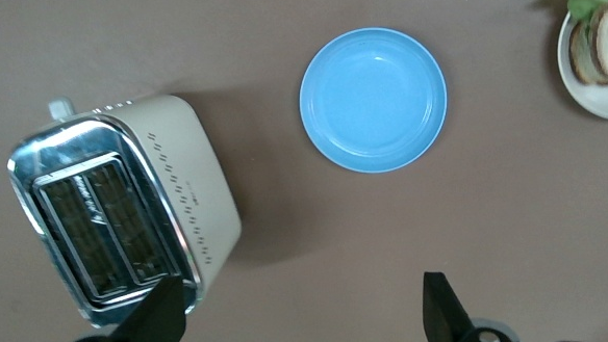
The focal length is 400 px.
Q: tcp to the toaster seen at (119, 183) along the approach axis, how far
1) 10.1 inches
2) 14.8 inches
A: 1) 10.1 inches
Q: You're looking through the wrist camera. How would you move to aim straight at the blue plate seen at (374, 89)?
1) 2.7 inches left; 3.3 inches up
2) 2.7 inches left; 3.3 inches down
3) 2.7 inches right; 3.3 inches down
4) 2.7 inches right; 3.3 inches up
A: 4) 2.7 inches right; 3.3 inches up
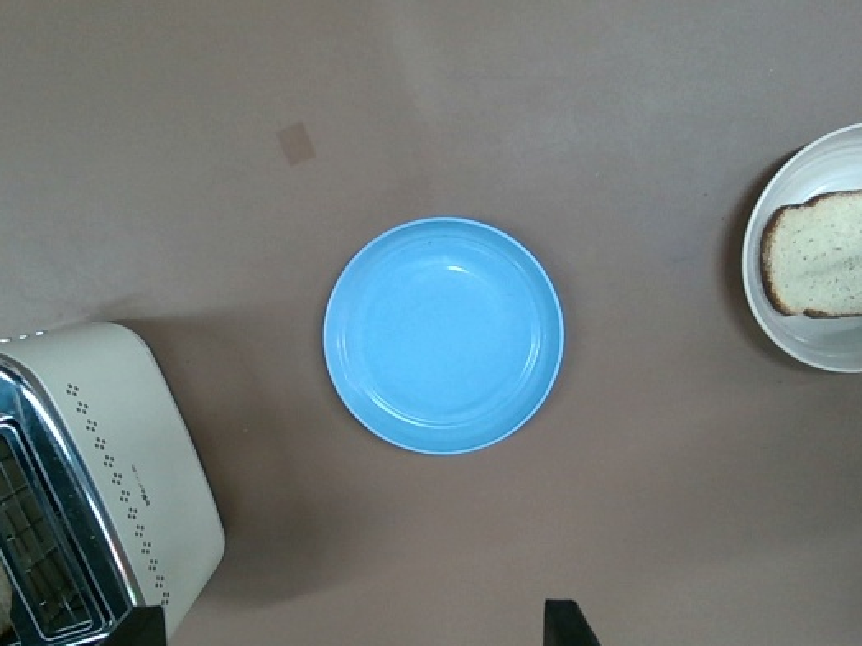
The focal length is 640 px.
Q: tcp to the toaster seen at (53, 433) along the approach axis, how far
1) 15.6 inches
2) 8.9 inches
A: 2) 8.9 inches
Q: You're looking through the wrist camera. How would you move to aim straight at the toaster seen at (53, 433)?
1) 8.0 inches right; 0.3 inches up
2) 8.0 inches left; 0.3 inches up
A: 2) 8.0 inches left; 0.3 inches up
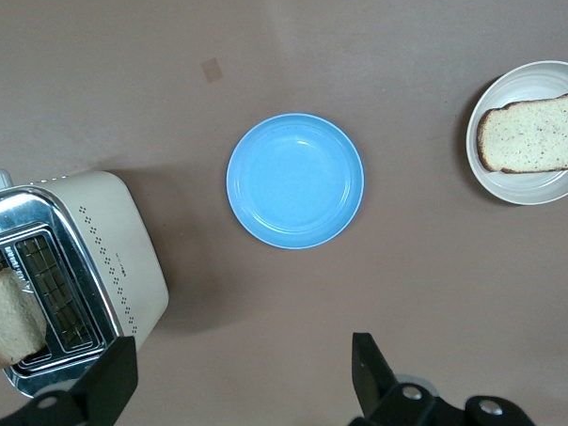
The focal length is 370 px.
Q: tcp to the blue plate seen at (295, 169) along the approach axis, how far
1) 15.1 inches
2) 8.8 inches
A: 1) 15.1 inches
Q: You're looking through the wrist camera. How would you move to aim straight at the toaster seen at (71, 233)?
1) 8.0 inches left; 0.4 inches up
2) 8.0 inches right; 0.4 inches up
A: 1) 8.0 inches left; 0.4 inches up
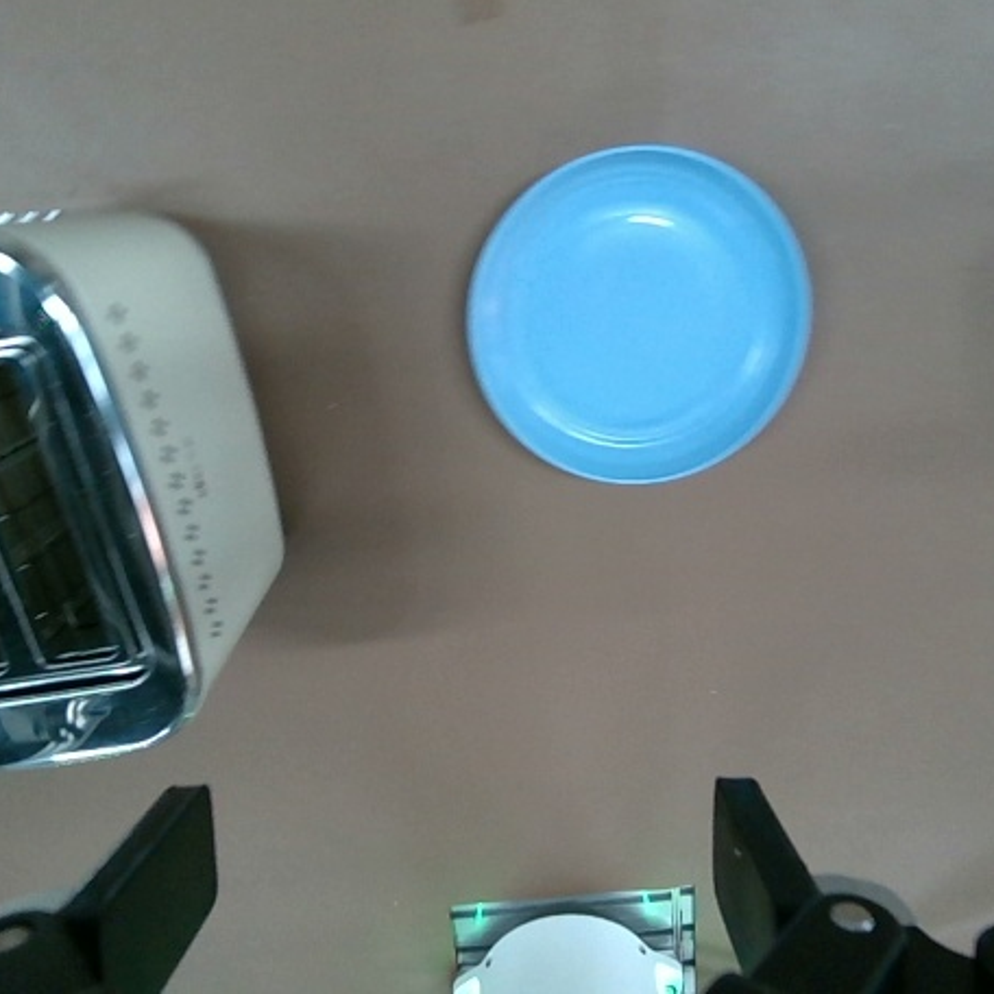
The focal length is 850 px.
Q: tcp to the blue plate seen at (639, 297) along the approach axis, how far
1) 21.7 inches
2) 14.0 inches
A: 2) 14.0 inches
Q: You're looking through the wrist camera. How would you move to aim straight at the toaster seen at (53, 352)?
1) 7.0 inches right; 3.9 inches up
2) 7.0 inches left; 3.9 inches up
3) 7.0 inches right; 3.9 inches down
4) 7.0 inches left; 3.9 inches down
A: 2) 7.0 inches left; 3.9 inches up
